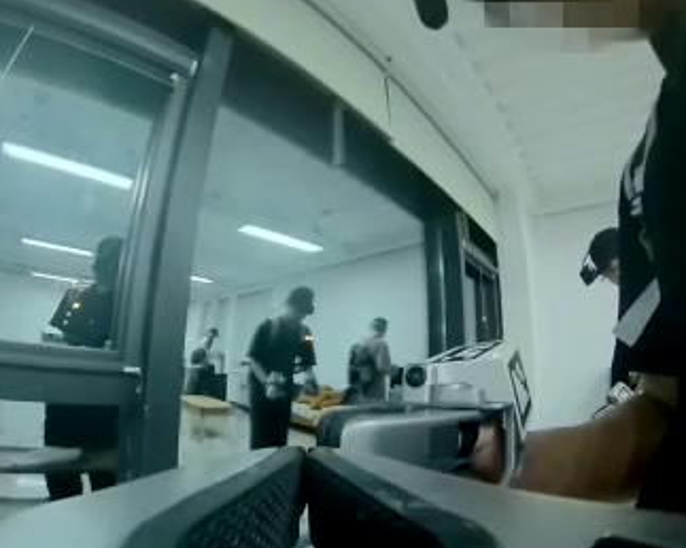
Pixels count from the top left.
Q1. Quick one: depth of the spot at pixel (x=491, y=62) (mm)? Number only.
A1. 1811

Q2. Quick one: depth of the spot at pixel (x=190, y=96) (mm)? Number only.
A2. 719

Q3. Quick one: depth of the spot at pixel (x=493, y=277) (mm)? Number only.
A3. 2630

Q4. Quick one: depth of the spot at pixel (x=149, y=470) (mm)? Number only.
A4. 503

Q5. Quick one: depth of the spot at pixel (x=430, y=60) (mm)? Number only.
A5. 1538

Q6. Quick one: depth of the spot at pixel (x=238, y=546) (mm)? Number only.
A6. 64

